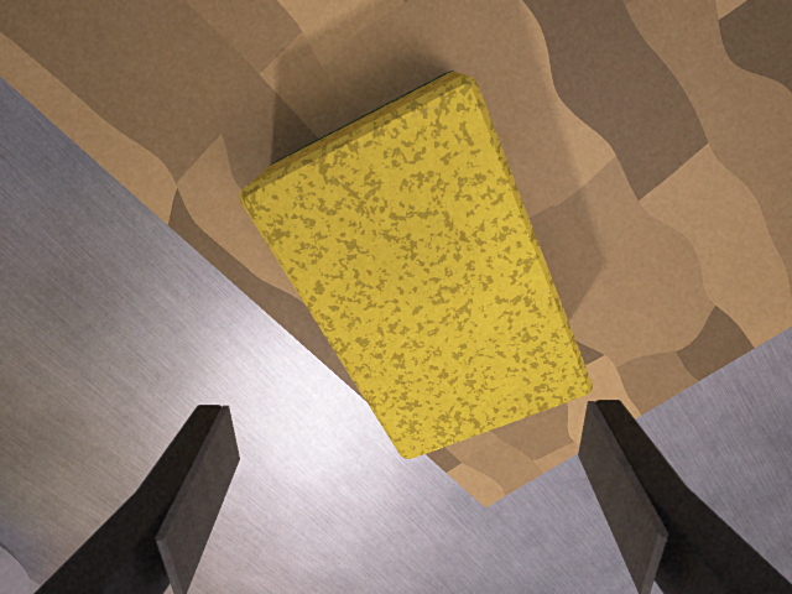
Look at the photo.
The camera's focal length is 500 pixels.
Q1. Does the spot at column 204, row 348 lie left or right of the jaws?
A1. left

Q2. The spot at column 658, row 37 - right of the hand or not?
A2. yes

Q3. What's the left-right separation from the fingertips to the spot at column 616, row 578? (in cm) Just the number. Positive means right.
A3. +11.8

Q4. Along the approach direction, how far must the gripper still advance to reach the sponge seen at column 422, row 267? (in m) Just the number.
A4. 0.063

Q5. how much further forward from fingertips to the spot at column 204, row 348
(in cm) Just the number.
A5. 10.4

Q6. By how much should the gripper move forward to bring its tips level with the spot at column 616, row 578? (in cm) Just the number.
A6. 10.5

